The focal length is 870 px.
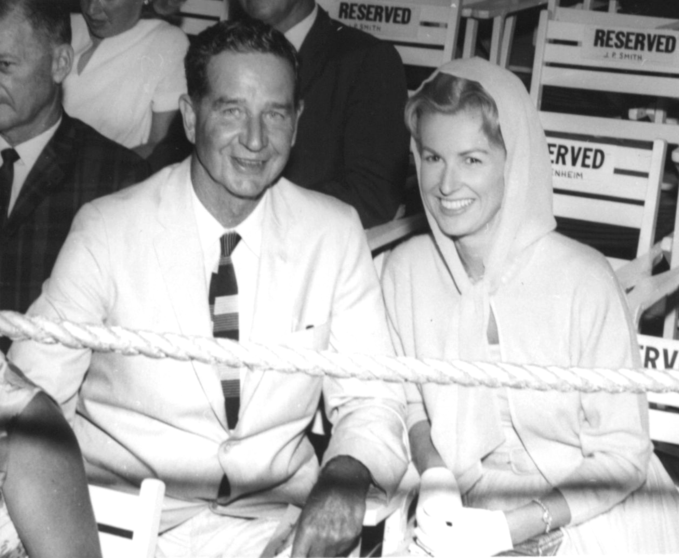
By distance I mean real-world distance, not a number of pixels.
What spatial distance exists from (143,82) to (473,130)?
3.39ft

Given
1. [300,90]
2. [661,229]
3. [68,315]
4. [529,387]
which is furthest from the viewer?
[661,229]

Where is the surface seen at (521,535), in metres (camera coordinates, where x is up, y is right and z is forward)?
(-0.35, 0.25, 1.17)

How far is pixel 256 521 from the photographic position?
127cm

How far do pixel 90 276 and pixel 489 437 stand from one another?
620 millimetres

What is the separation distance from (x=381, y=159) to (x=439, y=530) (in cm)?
96

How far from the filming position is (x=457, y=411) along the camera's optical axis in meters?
1.29

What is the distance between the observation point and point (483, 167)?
4.32 feet

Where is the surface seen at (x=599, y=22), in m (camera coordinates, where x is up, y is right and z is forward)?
(0.76, 0.77, 2.57)

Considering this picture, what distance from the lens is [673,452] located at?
1.94m

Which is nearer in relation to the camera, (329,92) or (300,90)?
(300,90)

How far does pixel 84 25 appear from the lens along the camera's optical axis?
2.13 m

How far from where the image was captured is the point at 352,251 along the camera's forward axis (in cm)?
131

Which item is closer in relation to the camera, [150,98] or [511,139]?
[511,139]

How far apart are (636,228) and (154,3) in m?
1.39

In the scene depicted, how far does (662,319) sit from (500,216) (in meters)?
1.22

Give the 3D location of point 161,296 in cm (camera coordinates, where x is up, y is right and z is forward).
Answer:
(-2, -25, 121)

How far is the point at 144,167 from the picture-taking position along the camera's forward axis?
1.63 metres

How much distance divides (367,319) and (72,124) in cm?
73

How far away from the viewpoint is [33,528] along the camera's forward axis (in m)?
0.78

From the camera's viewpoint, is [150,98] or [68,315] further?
[150,98]

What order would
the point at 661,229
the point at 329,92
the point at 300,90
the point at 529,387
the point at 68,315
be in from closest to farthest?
the point at 529,387, the point at 68,315, the point at 300,90, the point at 329,92, the point at 661,229

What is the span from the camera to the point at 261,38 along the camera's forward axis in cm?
126
